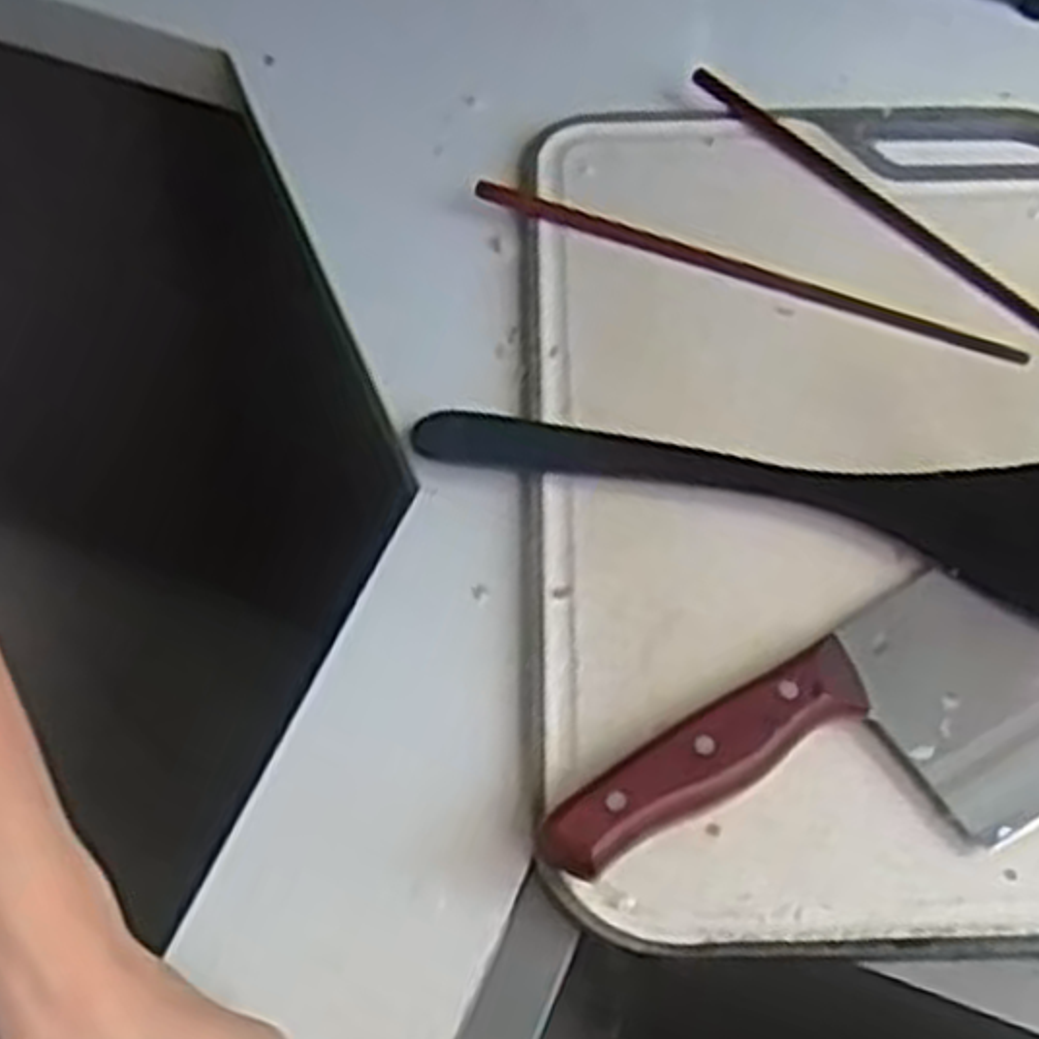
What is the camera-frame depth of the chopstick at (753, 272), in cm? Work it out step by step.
Edge pixels: (473, 187), (1026, 364)
Actual size across the line of sight ≈ 24.7 cm
Size in the image = √((1026 - 473)² + (364 - 187)²) = 581 px
Focal length ≈ 1460 px
Distance = focal length × actual size / size in the image = 1460 × 24.7 / 581 = 62.1 cm
